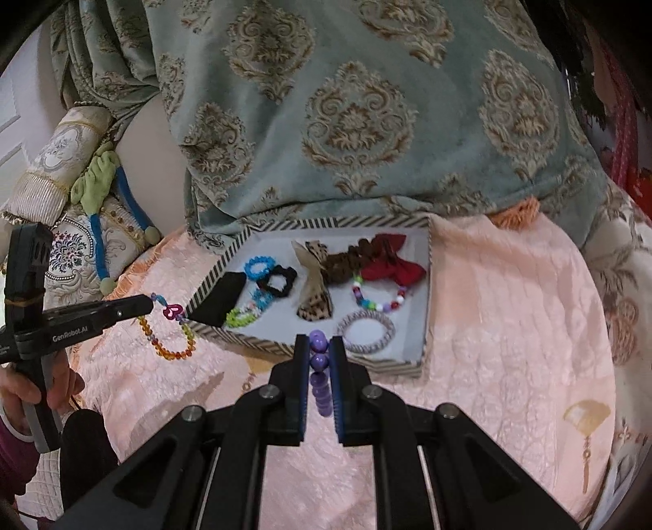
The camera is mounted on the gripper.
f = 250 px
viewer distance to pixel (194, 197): 0.572 metres
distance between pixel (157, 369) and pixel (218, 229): 0.358 metres
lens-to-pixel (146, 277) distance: 0.556 metres
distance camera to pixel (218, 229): 0.555 metres
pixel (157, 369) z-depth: 0.303 metres
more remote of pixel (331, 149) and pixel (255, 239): pixel (255, 239)
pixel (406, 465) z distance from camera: 0.043 metres
